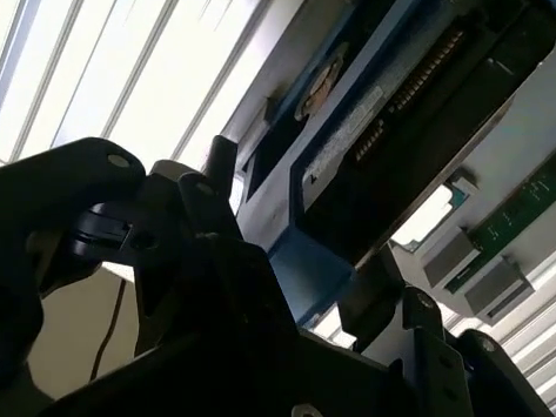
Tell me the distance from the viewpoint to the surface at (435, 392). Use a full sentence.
The surface at (435, 392) lies at roughly 8.3 centimeters from the camera.
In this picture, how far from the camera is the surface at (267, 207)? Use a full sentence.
In this image, the depth of the surface at (267, 207) is roughly 13.5 centimeters.
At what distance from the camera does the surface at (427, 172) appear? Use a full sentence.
The surface at (427, 172) appears at a camera distance of 10.1 centimeters.
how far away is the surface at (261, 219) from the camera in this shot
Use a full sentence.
The estimated depth of the surface at (261, 219) from the camera is 13.4 centimeters.
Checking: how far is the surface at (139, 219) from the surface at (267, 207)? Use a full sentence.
In the real scene, the surface at (139, 219) and the surface at (267, 207) are separated by 4.2 centimeters, point to point.
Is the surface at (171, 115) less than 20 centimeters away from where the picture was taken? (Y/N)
N
